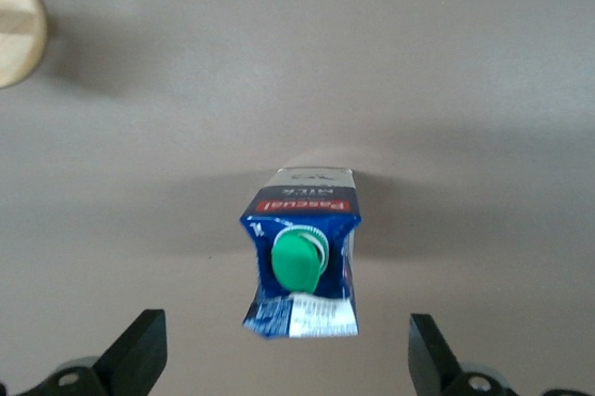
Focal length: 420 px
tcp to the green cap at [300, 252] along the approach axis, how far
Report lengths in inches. The green cap at [300, 252]: 2.5 in.
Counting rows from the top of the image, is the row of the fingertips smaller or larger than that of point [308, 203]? The row number is larger for the fingertips.
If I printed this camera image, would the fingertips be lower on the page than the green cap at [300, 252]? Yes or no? Yes.
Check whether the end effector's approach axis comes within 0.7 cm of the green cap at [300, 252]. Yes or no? No.
